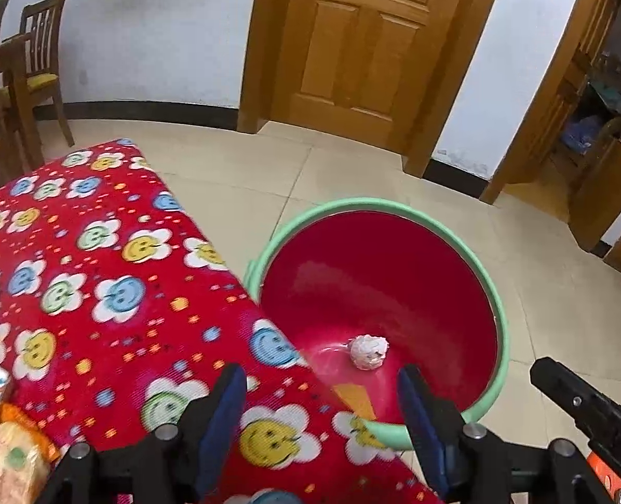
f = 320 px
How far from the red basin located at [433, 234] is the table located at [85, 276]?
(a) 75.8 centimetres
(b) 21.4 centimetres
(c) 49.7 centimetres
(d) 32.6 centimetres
d
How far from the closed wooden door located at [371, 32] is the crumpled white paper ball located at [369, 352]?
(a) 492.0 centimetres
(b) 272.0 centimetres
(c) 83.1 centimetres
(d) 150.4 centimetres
d
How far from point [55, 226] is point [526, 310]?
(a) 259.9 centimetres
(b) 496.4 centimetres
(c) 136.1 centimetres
c
